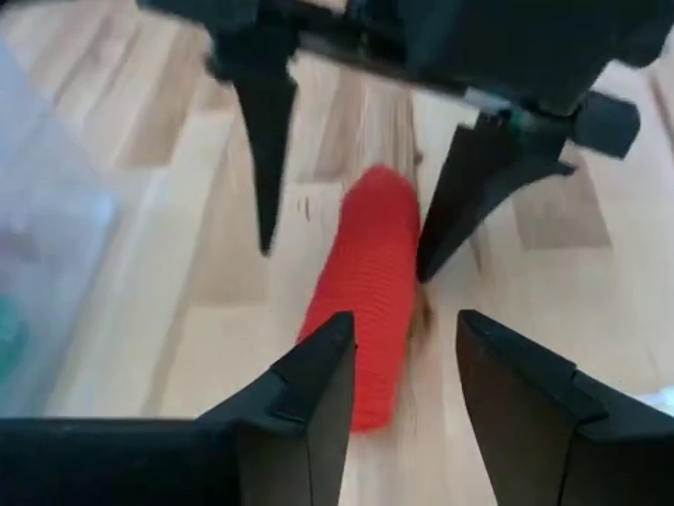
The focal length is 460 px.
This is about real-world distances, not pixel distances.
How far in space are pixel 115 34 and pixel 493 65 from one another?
0.452 metres

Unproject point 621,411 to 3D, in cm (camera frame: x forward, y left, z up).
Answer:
(5.9, -3.8, -2.1)

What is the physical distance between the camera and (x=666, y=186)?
23.5 centimetres

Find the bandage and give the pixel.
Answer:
(367, 287)

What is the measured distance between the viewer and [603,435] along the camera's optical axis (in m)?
0.053

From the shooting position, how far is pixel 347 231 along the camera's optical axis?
0.690 feet

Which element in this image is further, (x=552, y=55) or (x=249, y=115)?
(x=249, y=115)

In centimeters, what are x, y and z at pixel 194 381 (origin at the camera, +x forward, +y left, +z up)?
(22.5, 7.0, -6.3)

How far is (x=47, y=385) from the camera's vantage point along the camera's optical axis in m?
0.235

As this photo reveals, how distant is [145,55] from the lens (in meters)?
0.412

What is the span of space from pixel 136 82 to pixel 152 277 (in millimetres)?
210

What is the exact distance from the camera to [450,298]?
22.4 cm

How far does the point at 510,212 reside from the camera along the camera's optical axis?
24.5cm

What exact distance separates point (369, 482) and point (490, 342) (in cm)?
12.9

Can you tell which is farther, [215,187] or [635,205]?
[215,187]

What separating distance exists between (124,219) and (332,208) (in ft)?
0.451

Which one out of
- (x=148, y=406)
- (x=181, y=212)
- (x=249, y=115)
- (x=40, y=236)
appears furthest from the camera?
(x=181, y=212)

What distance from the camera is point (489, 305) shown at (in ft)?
0.718
